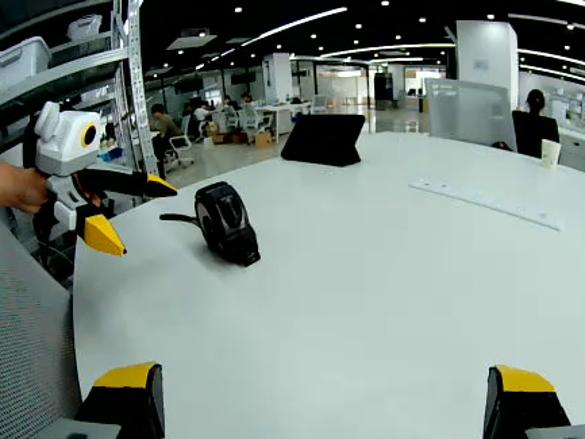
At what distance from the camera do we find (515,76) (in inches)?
117.29

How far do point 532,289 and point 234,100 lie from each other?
6368 millimetres

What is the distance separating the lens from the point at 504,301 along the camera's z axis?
8.15 inches

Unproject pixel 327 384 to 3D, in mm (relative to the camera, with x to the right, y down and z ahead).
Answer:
(22, 115, 175)

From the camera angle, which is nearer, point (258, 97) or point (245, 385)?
point (245, 385)

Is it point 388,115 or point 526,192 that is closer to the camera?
point 526,192

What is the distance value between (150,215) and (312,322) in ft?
1.580

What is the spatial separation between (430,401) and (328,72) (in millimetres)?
6026

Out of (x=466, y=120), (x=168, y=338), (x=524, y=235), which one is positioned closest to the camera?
(x=168, y=338)

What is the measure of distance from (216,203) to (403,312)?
0.784 feet

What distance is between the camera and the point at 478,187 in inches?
18.23

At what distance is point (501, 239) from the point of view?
0.297 m

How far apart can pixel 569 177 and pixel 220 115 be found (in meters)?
5.846

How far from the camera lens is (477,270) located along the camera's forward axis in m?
0.255

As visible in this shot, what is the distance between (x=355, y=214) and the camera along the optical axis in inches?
16.42

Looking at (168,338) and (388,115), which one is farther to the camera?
(388,115)

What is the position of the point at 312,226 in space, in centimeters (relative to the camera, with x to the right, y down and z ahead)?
(2.8, 1.0, 40.3)

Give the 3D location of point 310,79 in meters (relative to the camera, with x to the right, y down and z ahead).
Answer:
(0.302, -2.941, 5.474)

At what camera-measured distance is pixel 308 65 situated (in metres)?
5.446

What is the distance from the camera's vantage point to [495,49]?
2925mm

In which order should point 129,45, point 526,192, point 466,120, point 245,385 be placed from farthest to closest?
point 466,120 > point 129,45 > point 526,192 > point 245,385

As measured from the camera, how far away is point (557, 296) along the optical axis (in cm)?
18.9

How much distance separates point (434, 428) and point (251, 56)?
6.877 meters
